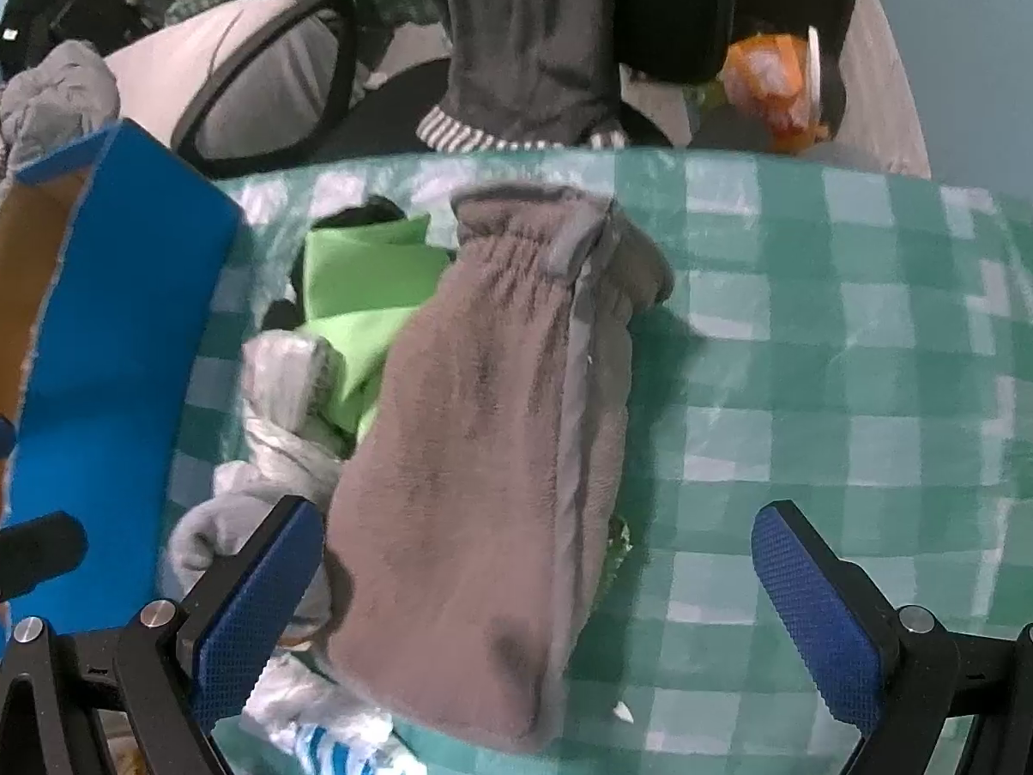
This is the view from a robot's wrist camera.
the lime green cloth at x=359, y=310 is the destination; in depth from the camera, the white-and-blue striped sock goes farther
Which way the lime green cloth at x=359, y=310 moves to reach the empty blue cardboard box at x=117, y=332, left or right in the image: left.
With the long grey-brown fleece mitten as reference, camera depth of the orange bag at x=771, y=78: farther.
To reach the lime green cloth at x=359, y=310, the orange bag at x=771, y=78 would have to move horizontally in the image, toward the left.
